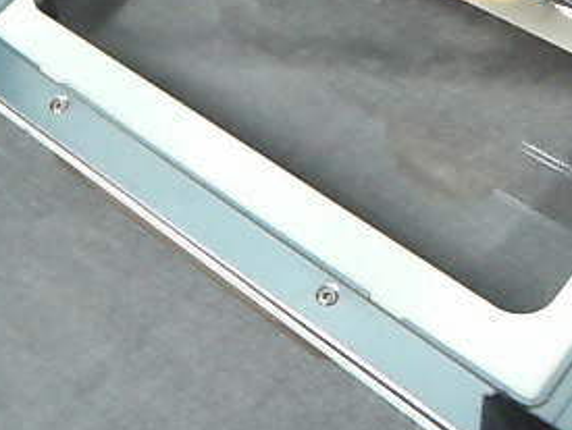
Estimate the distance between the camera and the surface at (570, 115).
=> 0.343 m from the camera.
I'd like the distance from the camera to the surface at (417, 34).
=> The surface at (417, 34) sits about 0.366 m away.
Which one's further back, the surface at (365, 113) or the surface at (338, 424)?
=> It's the surface at (365, 113).
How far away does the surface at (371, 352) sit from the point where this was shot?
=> That's 0.281 m.
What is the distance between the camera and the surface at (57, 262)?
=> The surface at (57, 262) sits about 0.344 m away.
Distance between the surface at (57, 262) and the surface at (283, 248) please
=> Approximately 0.096 m.
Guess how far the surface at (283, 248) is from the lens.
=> Around 0.300 m.
